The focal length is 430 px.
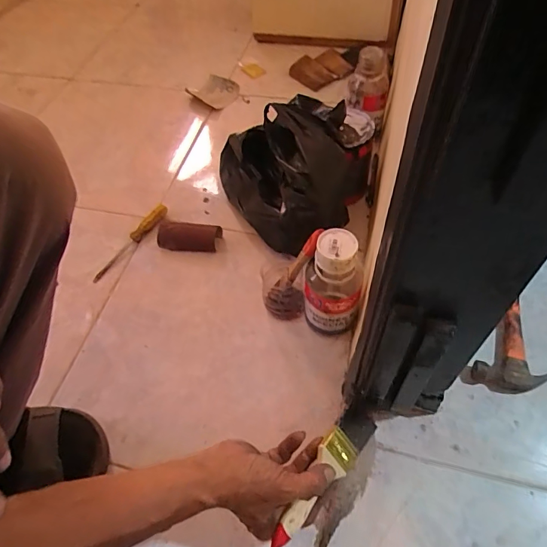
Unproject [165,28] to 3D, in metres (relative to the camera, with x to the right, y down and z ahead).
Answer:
(-0.307, -0.695, 1.213)

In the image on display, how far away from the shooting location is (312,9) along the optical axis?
39.41 inches

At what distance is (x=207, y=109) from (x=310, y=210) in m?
0.483

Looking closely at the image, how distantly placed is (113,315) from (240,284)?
20.1 centimetres

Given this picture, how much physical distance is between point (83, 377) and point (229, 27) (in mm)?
1006

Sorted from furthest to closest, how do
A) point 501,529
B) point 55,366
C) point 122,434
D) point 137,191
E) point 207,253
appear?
point 137,191, point 207,253, point 55,366, point 122,434, point 501,529

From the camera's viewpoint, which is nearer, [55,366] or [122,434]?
[122,434]

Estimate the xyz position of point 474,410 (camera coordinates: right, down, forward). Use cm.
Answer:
(24.9, 17.1, 53.3)

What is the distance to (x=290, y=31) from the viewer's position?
106.7 centimetres

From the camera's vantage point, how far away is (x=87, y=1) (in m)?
1.281

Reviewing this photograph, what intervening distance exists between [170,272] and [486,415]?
1.612ft

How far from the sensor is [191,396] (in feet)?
1.890

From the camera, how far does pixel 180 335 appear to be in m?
0.629

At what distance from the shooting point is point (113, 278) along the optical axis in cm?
69.8

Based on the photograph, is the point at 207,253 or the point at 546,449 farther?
the point at 207,253

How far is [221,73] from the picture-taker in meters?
1.022

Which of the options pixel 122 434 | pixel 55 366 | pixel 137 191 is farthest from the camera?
pixel 137 191

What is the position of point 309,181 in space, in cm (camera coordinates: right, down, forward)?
(5.0, -12.9, 60.1)

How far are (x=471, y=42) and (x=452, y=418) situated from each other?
452 mm

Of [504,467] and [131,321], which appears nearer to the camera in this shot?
[504,467]

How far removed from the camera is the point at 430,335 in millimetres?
347

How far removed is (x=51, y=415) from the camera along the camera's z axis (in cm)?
53.5

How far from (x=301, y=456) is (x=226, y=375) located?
0.163 meters
